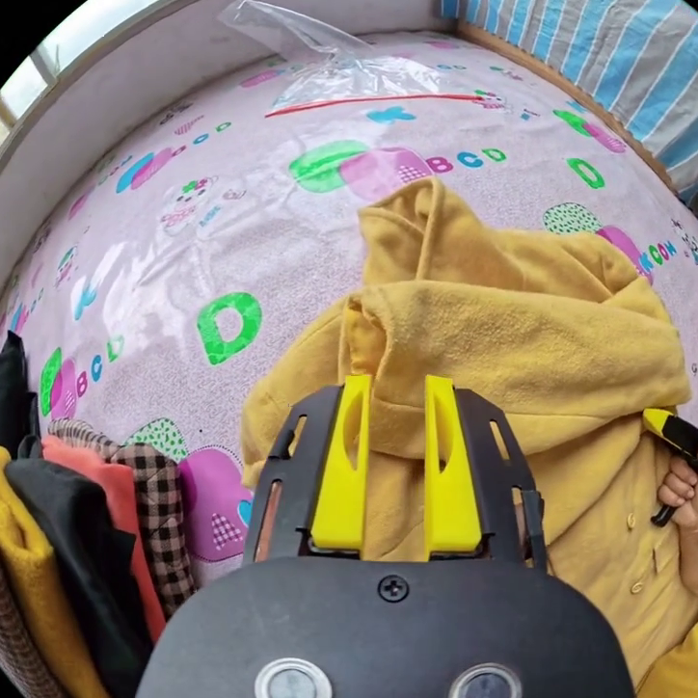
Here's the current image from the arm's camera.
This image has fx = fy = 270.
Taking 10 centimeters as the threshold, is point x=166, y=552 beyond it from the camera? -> Yes.
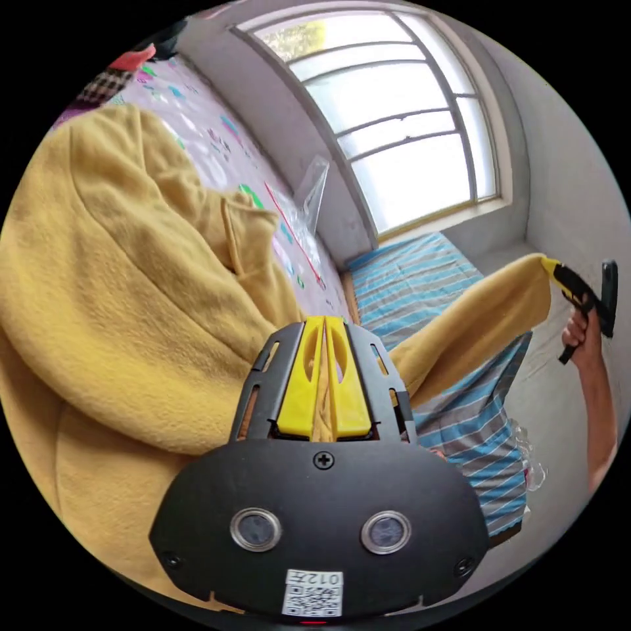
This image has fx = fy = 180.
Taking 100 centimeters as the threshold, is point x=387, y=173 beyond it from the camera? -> Yes.
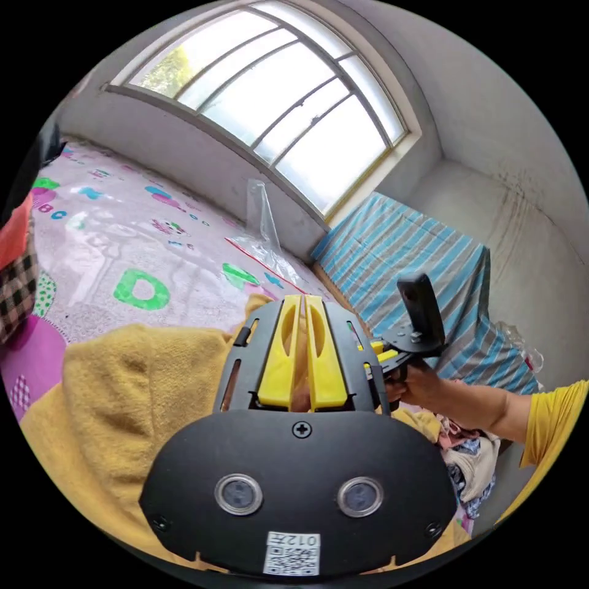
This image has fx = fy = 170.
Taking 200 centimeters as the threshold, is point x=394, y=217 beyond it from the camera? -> No.
